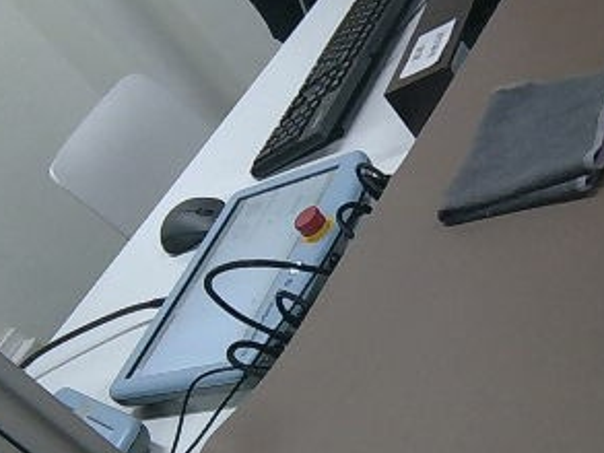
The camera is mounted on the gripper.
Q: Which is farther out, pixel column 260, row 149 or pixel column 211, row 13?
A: Pixel column 211, row 13.
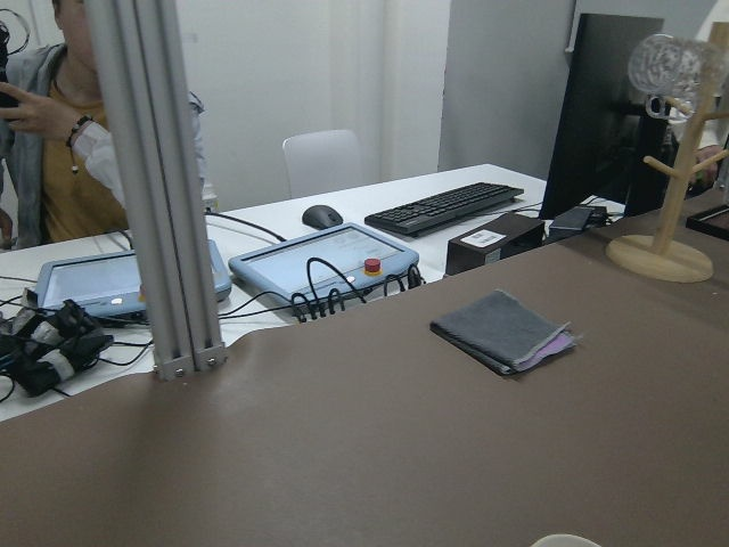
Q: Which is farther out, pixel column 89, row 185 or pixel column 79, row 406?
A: Pixel column 89, row 185.
